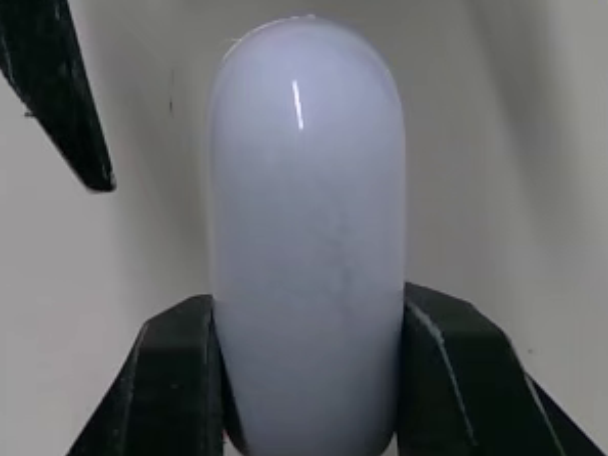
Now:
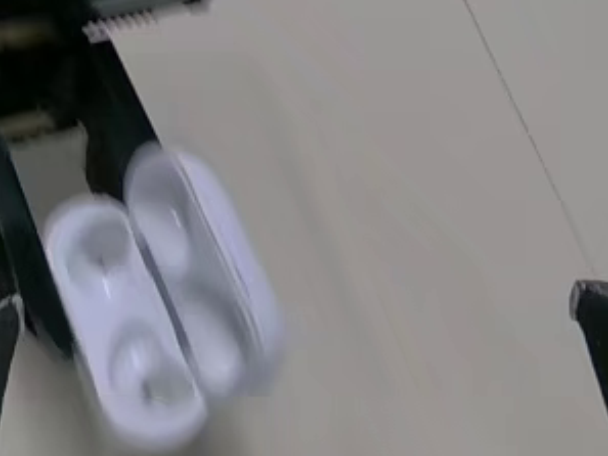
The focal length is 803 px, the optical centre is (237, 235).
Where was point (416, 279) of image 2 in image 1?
out of view
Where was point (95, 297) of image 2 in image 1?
[275, 107]
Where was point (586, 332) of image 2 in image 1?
on the gripper
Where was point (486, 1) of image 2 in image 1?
out of view
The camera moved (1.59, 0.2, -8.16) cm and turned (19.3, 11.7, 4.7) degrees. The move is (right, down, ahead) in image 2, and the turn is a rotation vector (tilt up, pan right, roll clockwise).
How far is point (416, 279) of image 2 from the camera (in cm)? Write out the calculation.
In image 1: out of view, so can't triangulate
Estimated depth ≈ 30.2 cm
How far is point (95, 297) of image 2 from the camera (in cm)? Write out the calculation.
In image 1: (275, 107)
Lens distortion: small
Without the rotation = (275, 107) rotated by (-19.3, -11.7, -4.7) degrees = (109, 385)
Disparity in y = 385 - 297 = 88 px
Pixels from centre = 385 - 235 = 150 px
Depth = (focal length × move down - pixels from centre × move ahead) / disparity = (803 × 0.2 - 150 × (-8.16)) / 88 = (160.6 - (-1224)) / 88 = 1384.6 / 88 = 15.7 cm
